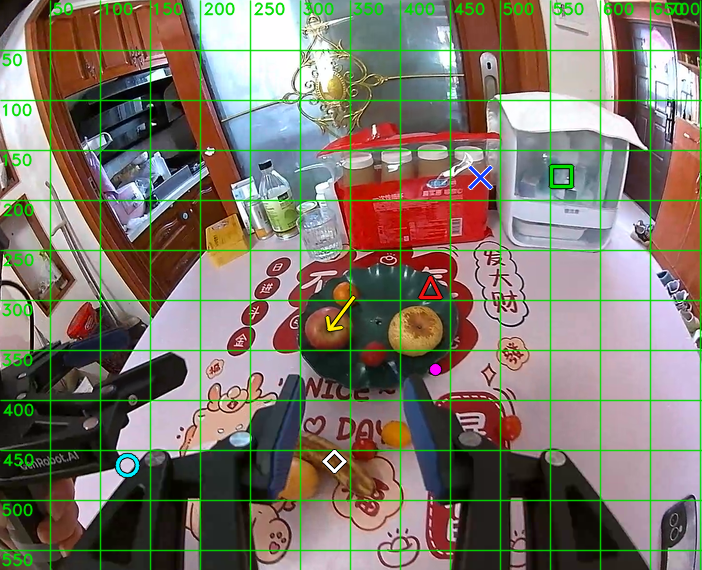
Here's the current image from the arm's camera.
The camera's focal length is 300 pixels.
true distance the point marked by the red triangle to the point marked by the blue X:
22.4 cm.
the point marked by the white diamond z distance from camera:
28.0 cm.
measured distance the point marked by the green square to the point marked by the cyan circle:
91.8 cm.
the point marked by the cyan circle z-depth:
32.3 cm.
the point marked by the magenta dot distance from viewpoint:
37.7 cm.
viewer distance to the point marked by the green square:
41.1 cm.
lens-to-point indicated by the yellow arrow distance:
40.2 cm.
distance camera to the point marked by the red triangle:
46.5 cm.
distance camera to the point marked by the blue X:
47.4 cm.
